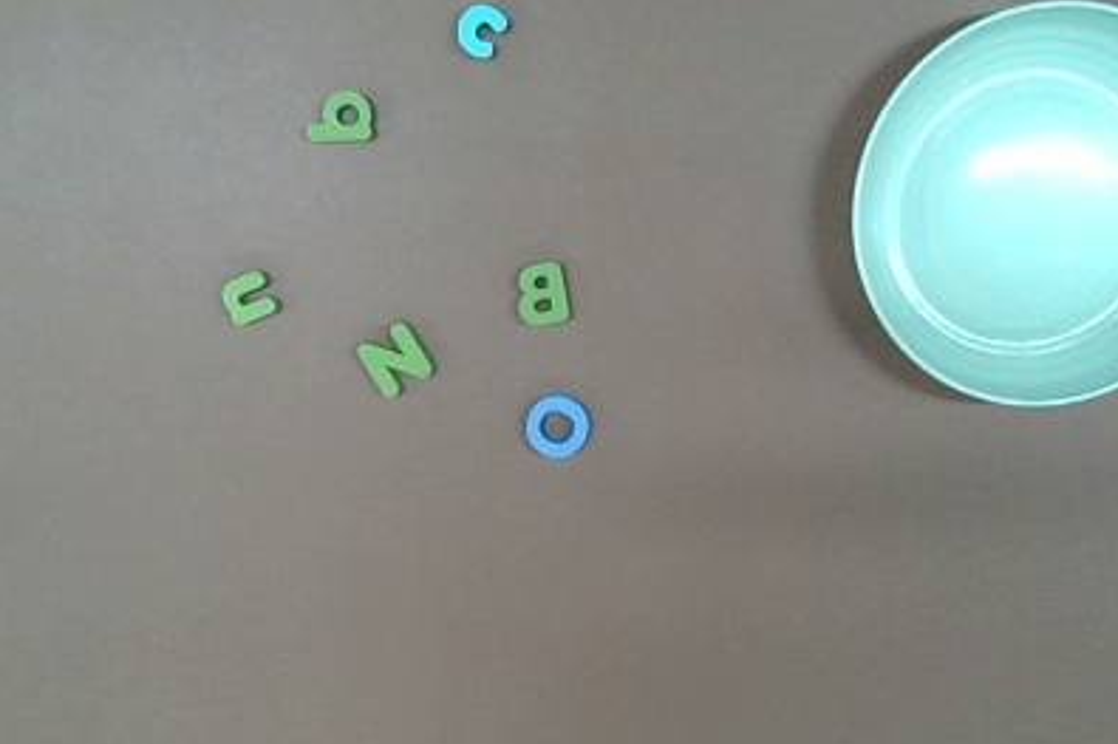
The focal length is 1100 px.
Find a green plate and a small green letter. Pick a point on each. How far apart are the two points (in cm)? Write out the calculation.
Green plate: pixel (1051, 199), depth ≈ 55.8 cm
Small green letter: pixel (383, 363), depth ≈ 57.6 cm
Difference across the image ≈ 35.3 cm
Depth difference = 57.6 − 55.8 = 1.8 cm
Straight-line distance = √(difference across the image² + depth difference²) = √(35.3² + 1.8²) = 35.3 cm
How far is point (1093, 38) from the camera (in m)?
0.53
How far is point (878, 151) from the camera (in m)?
0.54
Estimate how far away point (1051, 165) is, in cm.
55.5
